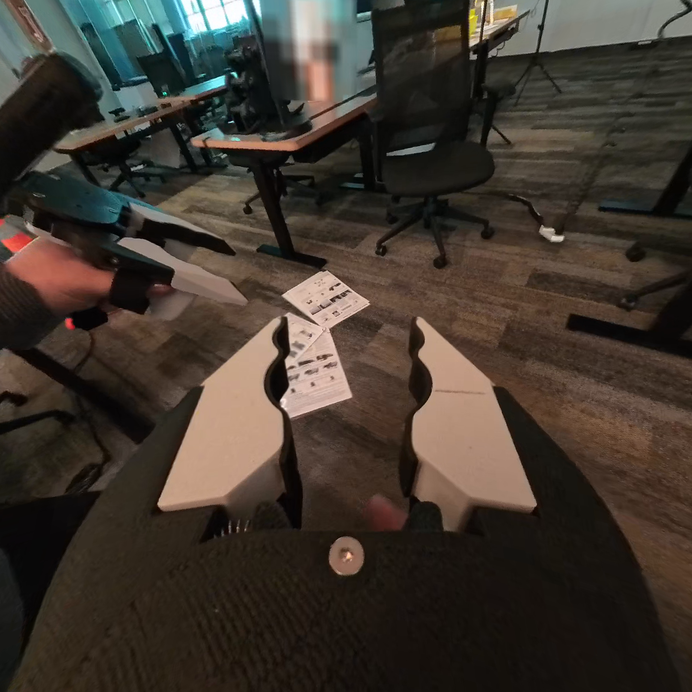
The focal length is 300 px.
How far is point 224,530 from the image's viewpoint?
0.064 m

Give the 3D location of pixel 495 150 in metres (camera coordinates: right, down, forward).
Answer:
(1.304, -1.697, 2.599)

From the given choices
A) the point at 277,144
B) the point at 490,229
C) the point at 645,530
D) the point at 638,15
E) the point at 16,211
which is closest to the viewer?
the point at 16,211

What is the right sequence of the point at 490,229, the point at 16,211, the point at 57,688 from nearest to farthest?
the point at 57,688
the point at 16,211
the point at 490,229

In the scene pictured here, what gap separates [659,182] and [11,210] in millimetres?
2878

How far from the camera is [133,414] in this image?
129.9 centimetres

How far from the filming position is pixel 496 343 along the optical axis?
49.96 inches

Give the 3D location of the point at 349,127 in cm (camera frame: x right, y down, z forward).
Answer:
(2.1, -111.4, 154.0)

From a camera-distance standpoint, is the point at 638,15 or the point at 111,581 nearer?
the point at 111,581

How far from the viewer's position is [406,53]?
1.436 meters

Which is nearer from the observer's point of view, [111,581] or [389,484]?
[111,581]

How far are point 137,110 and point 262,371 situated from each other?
426.0 centimetres

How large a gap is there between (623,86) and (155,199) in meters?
5.025

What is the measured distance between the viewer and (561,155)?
231.8 cm

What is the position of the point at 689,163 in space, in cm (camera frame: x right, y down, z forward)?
(165.4, -87.7, 142.4)

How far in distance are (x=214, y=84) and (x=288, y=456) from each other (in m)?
4.633

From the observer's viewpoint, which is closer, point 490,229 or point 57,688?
point 57,688

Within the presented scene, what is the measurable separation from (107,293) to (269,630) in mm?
275

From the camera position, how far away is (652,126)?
2374 mm

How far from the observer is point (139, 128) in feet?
10.558

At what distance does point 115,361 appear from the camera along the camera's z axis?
5.296ft

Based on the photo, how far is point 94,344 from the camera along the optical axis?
174.2cm

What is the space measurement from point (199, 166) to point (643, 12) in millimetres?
6042
